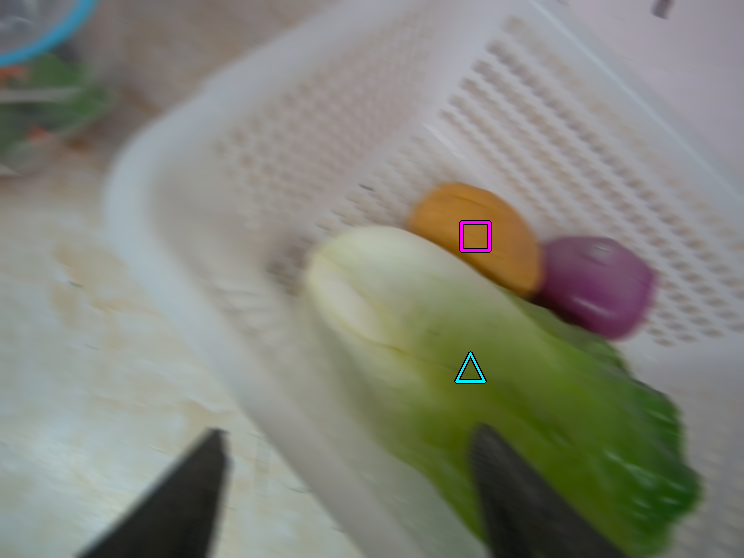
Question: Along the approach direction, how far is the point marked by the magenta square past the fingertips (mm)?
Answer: 111mm

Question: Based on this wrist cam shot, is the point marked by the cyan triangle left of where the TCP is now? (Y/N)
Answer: N

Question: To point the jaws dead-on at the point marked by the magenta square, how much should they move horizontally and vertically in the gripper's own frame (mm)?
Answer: right 78mm, up 18mm

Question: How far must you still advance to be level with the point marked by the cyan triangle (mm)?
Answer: 34mm

